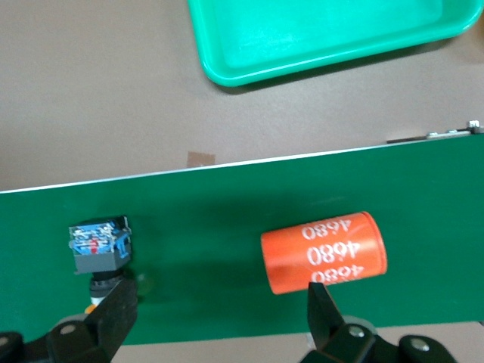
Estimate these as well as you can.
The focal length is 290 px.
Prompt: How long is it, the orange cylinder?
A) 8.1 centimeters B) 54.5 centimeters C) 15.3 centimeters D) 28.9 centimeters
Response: A

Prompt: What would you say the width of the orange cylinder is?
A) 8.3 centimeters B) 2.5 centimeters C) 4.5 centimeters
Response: C

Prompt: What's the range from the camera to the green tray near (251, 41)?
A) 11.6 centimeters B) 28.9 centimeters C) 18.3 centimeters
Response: B

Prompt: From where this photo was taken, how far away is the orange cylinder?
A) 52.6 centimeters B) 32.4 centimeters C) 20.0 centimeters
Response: C

